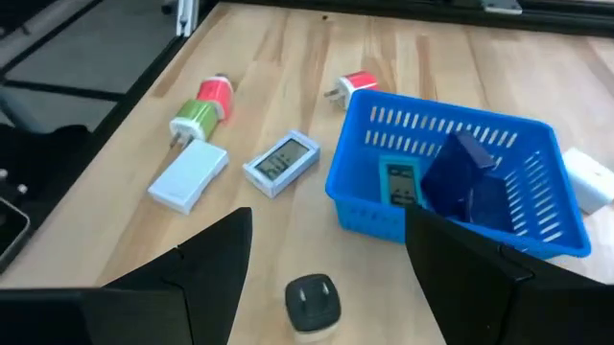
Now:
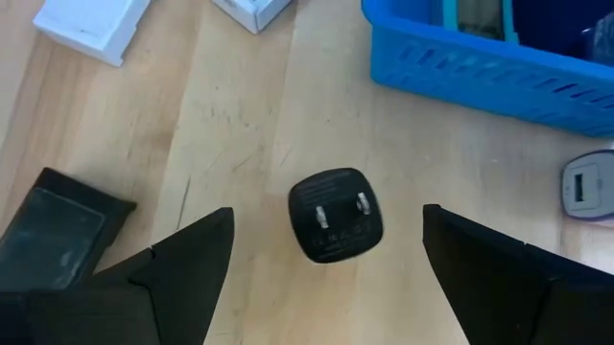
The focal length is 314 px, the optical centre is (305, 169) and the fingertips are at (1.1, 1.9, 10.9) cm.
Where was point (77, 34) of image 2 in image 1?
[169, 196]
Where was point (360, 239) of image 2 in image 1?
[327, 316]
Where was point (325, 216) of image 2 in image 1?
[304, 293]
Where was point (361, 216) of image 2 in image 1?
[327, 301]
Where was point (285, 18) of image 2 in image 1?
[288, 191]
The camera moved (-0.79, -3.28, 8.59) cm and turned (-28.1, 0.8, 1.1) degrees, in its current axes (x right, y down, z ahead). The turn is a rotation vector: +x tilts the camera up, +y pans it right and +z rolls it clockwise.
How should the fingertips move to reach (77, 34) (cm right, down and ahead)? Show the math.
In image 1: (169, 196)
Lens distortion: small
Without the rotation = (169, 196) rotated by (28.1, -0.8, -1.1) degrees = (151, 37)
Shift in x = 151 - 77 = 74 px
Pixels from centre = 151 - 305 = -154 px
Depth = (focal length * move right - pixels from centre * move ahead) / shift = (314 * (-0.79) - (-154) * 8.59) / 74 = (-248.06 - (-1322.86)) / 74 = 1074.8 / 74 = 14.5 cm
Right of the camera ~ -10.7 cm
Down from the camera ~ -6.4 cm
From the fingertips = (right, down, depth) - fingertips = (-10.7, -6.4, 14.5) - (1.1, 1.9, 10.9) = (-11.8, -8.3, 3.6) cm
Between the fingers? no
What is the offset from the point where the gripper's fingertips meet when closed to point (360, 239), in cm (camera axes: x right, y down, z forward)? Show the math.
In image 1: (327, 316)
Lens distortion: small
Without the rotation = (327, 316) rotated by (28.1, -0.8, -1.1) degrees = (322, 152)
Shift in y = 152 - 239 = -87 px
Pixels from centre = 152 - 169 = -17 px
Depth = (focal length * move down - pixels from centre * move ahead) / shift = (314 * (-3.28) - (-17) * 8.59) / (-87) = (-1029.92 - (-146.03)) / (-87) = -883.89 / (-87) = 10.2 cm
Right of the camera = (x - centre x) * depth / focal length = (360 - 305) * 10.2 / 314 = 1.8 cm
Down from the camera = (y - centre y) * depth / focal length = (239 - 169) * 10.2 / 314 = 2.3 cm
From the fingertips = (right, down, depth) - fingertips = (1.8, 2.3, 10.2) - (1.1, 1.9, 10.9) = (0.7, 0.4, -0.7) cm
Between the fingers? yes
